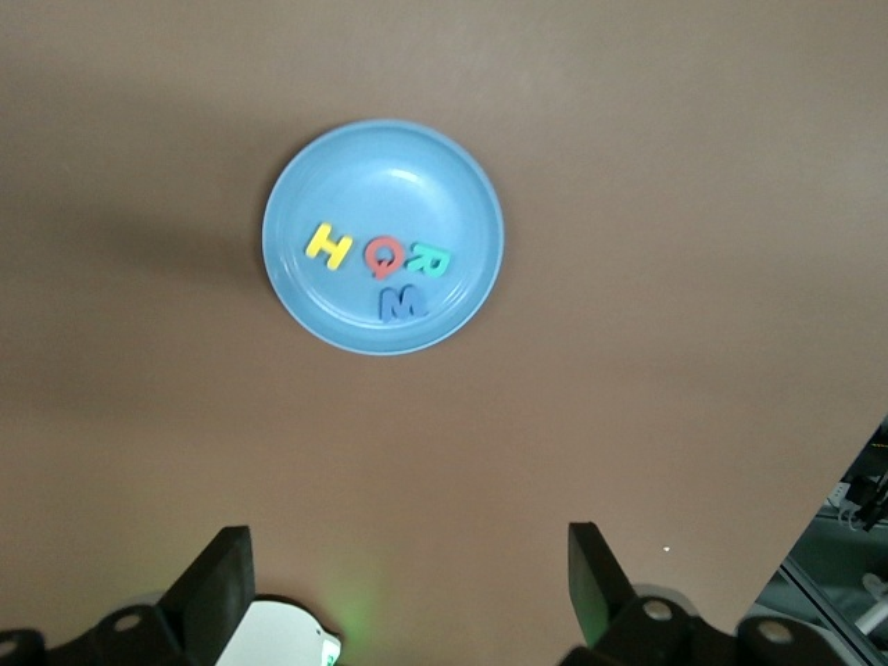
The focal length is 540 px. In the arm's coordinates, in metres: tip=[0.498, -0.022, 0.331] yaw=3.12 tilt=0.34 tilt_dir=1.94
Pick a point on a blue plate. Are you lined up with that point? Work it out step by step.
Blue plate: pixel (383, 228)
Spot straight below the gripper: (379, 250)
Gap right in the image ≈ 0.005 m
Gap up in the image ≈ 0.017 m
Image right, in the arm's axes = (cos(yaw), sin(yaw)) = (cos(3.12), sin(3.12)) = (-1.000, 0.022)
Image up, in the arm's axes = (-sin(yaw), cos(yaw)) = (-0.022, -1.000)
Move = gap right × image right + gap up × image up = 0.005 × (-1.000, 0.022) + 0.017 × (-0.022, -1.000) = (-0.005, -0.017) m
Target = tip + move = (0.498, -0.022) + (-0.005, -0.017) = (0.493, -0.039) m
Distance to move = √((-0.005)² + (-0.017)²) = 0.018 m
Lined up (within 0.02 m)? 0.018 < 0.02, so yes
